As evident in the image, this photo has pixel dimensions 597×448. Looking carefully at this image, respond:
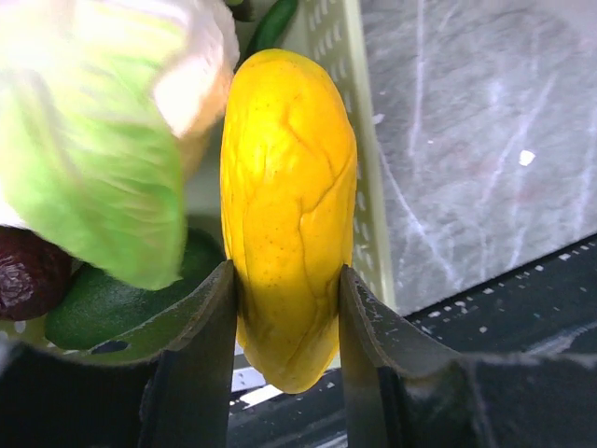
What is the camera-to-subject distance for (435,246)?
10.69 inches

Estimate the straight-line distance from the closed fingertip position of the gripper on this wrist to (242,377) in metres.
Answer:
0.157

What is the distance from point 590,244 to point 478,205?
9.5cm

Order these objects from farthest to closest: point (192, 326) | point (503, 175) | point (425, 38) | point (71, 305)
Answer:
point (503, 175), point (425, 38), point (71, 305), point (192, 326)

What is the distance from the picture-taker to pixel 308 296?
13.0 centimetres

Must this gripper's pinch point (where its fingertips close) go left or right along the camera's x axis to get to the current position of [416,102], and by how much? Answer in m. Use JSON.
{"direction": "right", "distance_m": 0.075}

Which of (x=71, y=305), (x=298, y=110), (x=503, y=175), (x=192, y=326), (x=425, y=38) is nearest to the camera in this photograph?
(x=192, y=326)

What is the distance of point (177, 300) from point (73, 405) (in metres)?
0.169

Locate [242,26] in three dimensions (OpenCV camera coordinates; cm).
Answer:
(-3.1, -11.0, 22.5)

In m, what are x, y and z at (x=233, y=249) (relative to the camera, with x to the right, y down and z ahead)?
(-0.021, 0.009, 0.134)

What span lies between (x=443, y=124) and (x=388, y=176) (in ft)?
0.157

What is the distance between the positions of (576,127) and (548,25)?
0.224 feet

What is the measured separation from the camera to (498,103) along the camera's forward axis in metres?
0.254

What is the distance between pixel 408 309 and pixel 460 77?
157mm

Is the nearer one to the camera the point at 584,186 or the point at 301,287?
the point at 301,287

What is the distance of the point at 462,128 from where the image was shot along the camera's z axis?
0.837 ft

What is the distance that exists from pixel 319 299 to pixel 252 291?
0.022m

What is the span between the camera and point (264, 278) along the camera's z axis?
12.8cm

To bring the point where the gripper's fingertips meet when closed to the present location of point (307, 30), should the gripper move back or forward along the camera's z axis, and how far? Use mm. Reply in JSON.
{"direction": "forward", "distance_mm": 74}

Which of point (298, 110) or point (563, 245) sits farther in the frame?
point (563, 245)

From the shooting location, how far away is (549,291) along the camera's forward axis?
0.940 feet

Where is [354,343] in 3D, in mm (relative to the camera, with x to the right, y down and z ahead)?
(13, 26, 89)

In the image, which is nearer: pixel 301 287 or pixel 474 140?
pixel 301 287

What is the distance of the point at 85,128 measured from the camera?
5.10 inches

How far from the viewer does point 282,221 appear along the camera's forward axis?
0.398 feet

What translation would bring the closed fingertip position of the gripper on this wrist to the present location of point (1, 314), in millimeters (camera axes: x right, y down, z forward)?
(-137, 24, 41)

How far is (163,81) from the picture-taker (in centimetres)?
13.9
